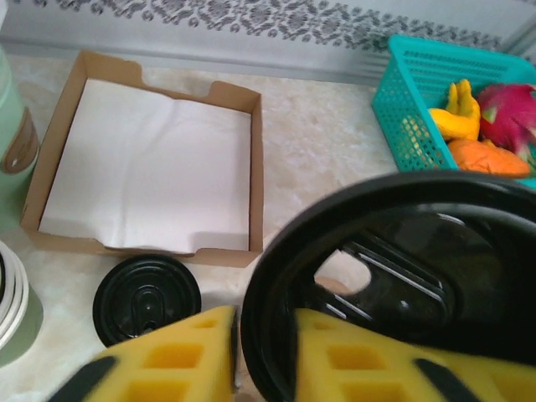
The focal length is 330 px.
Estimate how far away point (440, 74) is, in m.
0.57
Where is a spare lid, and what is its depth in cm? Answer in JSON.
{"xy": [146, 298], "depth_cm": 29.9}
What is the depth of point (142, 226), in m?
0.33
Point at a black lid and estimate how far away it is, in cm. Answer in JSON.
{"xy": [394, 285], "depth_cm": 8.8}
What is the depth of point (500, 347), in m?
0.09
